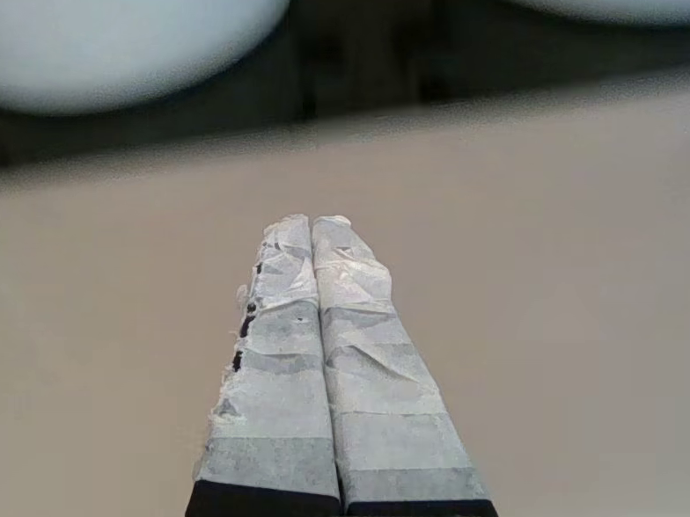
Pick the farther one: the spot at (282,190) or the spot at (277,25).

The spot at (277,25)

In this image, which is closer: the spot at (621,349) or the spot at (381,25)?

The spot at (621,349)

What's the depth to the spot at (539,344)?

0.276 m

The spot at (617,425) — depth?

0.251 m

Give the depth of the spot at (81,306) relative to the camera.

0.288 m

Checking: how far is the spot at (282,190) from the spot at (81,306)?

0.134 m

